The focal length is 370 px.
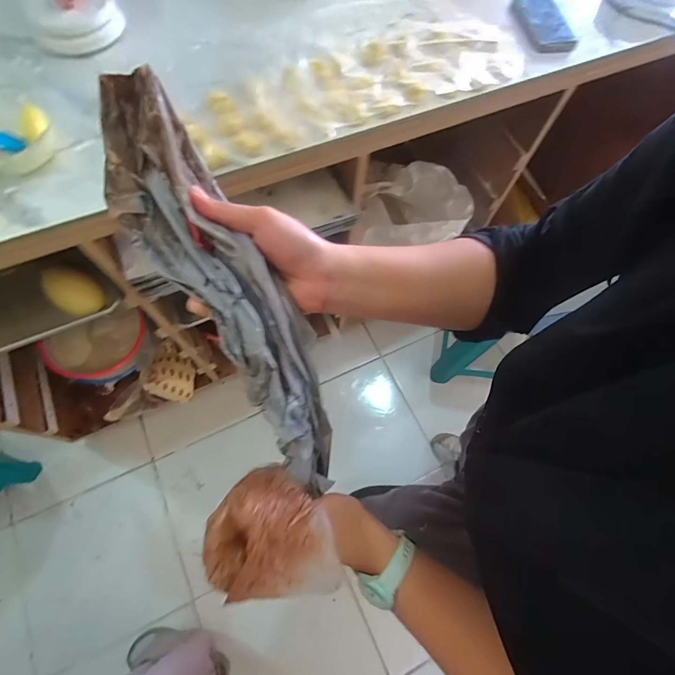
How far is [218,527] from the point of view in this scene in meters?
0.254

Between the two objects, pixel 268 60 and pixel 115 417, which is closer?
pixel 268 60

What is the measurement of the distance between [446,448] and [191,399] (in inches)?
31.11

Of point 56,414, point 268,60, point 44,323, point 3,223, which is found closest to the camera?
point 3,223

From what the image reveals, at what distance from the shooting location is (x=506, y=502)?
313 mm

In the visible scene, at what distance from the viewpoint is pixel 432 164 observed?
0.955 metres

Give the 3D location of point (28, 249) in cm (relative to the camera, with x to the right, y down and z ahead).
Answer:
(-39.7, -11.3, 47.8)

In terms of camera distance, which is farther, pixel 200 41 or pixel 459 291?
pixel 200 41

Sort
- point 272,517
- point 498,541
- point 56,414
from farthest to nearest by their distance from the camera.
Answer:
1. point 56,414
2. point 498,541
3. point 272,517

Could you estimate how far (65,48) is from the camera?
0.584 m

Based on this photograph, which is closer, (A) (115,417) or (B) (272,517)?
(B) (272,517)

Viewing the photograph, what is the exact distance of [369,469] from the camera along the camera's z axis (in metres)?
1.143

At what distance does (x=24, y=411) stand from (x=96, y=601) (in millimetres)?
531

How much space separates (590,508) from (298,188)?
65.6 centimetres

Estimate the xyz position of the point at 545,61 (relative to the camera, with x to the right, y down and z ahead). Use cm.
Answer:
(34.9, -46.4, 62.4)

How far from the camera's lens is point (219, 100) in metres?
0.547

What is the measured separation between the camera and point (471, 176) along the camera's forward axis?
0.929m

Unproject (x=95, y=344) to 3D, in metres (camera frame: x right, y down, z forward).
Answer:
(-0.652, 0.018, 1.002)

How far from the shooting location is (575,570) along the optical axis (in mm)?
275

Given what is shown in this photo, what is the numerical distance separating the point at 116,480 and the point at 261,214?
3.747 ft

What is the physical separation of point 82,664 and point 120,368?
713mm

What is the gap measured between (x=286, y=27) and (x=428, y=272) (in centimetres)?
60.9

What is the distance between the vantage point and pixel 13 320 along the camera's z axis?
65.6 cm
